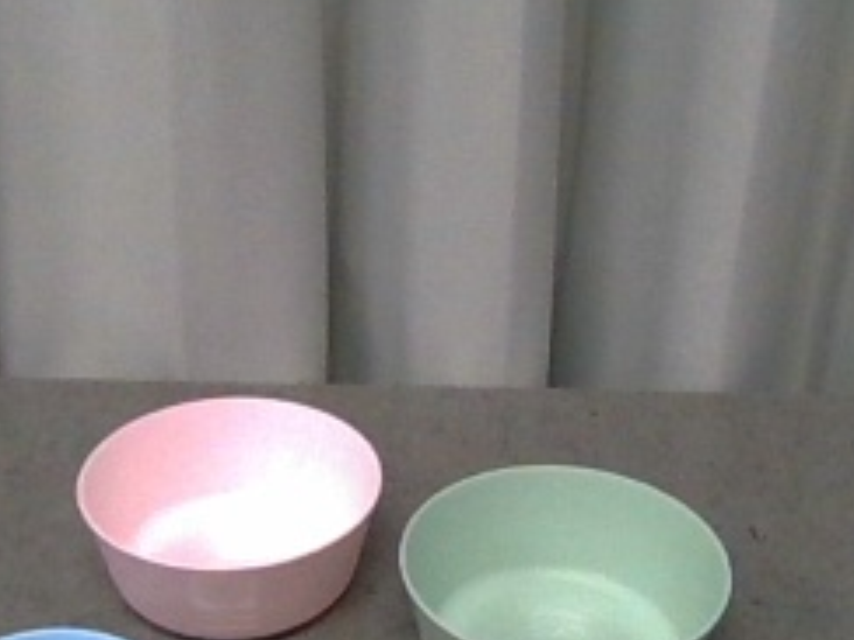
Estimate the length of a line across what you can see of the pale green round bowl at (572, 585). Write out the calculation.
Actual span: about 11.3 cm
Opposite edges: (414, 603), (726, 603)
Span in the image = 726 - 414 = 312 px
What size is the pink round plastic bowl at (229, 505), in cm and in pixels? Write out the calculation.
Actual span: about 11.3 cm
Opposite edges: (85, 519), (369, 519)
Span in the image = 369 - 85 = 284 px
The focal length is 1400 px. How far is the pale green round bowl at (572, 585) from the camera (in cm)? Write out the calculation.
Distance = focal length * actual span / span in the image = 1400 * 11.3 / 312 = 50.7 cm
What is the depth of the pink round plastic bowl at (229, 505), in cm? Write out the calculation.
Distance = focal length * actual span / span in the image = 1400 * 11.3 / 284 = 55.7 cm
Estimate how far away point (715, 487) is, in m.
0.63
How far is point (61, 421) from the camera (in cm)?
67.9
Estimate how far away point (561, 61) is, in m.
0.63
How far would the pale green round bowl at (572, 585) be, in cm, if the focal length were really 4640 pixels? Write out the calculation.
Distance = focal length * actual span / span in the image = 4640 * 11.3 / 312 = 168.1 cm
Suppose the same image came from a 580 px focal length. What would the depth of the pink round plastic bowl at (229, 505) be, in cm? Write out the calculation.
Distance = focal length * actual span / span in the image = 580 * 11.3 / 284 = 23.1 cm
